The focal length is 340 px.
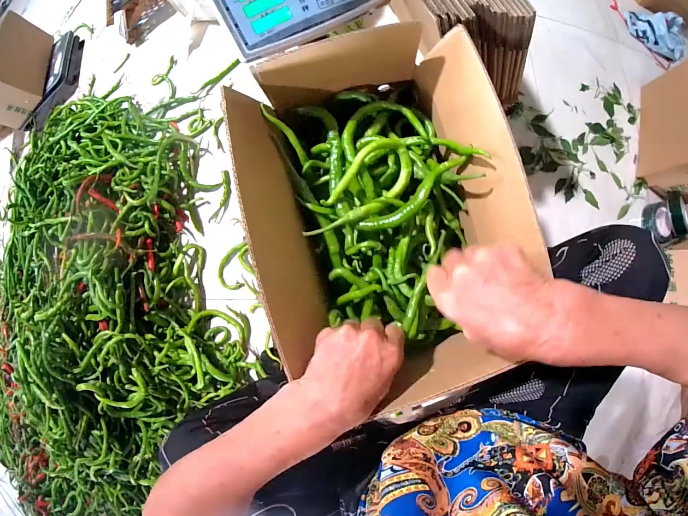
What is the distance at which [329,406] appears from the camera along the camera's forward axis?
25.0 cm

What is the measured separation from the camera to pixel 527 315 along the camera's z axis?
20.1 cm

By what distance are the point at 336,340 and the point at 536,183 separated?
61.7 cm

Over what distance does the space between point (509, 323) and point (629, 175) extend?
787 millimetres

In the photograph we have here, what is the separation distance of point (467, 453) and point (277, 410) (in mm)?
205

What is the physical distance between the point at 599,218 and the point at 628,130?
300mm

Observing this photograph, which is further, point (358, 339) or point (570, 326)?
point (358, 339)

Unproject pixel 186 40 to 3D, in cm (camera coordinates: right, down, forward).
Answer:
(-45.5, -60.1, 71.0)

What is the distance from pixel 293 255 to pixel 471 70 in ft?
0.86

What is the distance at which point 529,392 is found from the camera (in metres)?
0.36

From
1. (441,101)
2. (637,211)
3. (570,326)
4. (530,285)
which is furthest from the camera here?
(637,211)

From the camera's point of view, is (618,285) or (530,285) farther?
(618,285)

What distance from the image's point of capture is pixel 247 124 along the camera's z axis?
31.5 cm

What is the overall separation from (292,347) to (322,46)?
29.2 centimetres

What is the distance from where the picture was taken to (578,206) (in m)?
0.64

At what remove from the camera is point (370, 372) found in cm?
26.7

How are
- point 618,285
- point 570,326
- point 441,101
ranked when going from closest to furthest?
point 570,326 → point 618,285 → point 441,101

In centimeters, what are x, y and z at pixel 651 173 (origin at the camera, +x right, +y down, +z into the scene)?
(80.3, -24.6, 59.0)

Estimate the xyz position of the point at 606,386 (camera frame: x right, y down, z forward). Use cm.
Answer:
(35.1, 17.3, 32.4)

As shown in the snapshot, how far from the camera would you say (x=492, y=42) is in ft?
1.22

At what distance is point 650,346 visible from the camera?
162mm

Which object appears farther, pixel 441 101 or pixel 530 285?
pixel 441 101

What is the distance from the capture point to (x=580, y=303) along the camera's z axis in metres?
0.19
